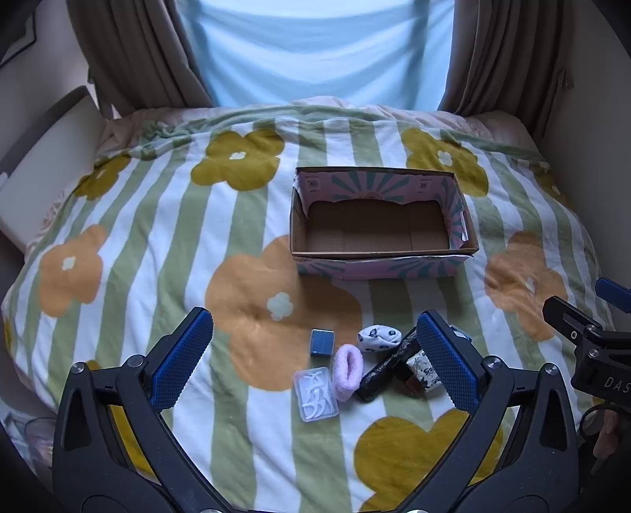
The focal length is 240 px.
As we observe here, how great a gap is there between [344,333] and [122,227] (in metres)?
0.533

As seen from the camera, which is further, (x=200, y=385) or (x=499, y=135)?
(x=499, y=135)

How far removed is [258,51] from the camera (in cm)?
67.5

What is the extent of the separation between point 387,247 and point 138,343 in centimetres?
47.2

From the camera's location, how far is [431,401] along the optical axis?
0.279 metres

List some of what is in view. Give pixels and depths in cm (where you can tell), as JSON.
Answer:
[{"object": "small blue box", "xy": [322, 342], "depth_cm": 34.0}, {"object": "empty cardboard box", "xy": [471, 237]}, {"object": "pink fuzzy band", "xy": [347, 371]}, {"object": "clear plastic case", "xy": [316, 395]}, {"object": "flowered blanket", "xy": [158, 245]}]

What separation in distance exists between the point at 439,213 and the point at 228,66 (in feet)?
2.847

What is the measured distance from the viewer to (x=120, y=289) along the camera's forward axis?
352 millimetres

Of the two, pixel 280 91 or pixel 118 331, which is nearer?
pixel 118 331

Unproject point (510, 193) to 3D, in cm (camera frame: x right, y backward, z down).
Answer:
(51.0, -47.1, -13.4)

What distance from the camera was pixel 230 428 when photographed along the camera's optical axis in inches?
10.60

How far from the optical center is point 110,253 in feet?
1.294

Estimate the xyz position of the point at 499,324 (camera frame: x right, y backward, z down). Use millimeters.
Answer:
(339, -333, 145)

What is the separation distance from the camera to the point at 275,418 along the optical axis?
29.0 centimetres

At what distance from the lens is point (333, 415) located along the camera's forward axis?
0.933 ft

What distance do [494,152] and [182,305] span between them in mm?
911

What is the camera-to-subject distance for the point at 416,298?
0.391 metres

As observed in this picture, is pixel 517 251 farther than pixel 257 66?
No
